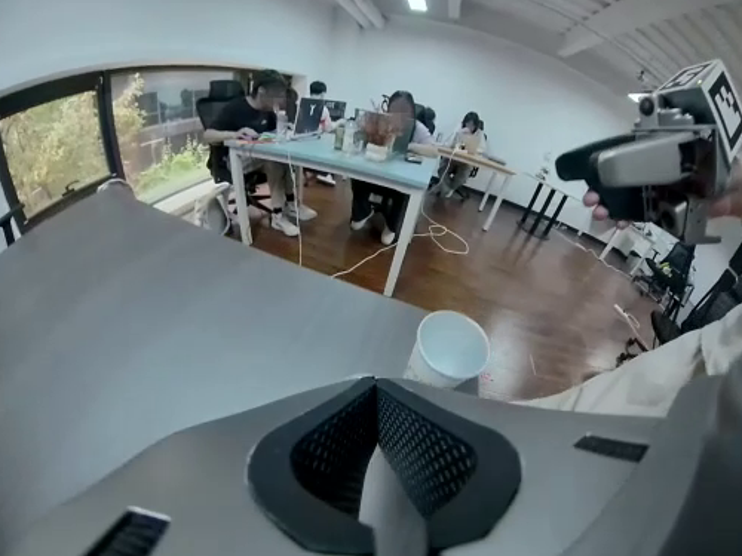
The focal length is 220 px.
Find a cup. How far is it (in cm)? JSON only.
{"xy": [448, 346], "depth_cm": 23.3}
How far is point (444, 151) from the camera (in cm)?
224.6
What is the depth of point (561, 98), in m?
2.62
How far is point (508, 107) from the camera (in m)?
2.97
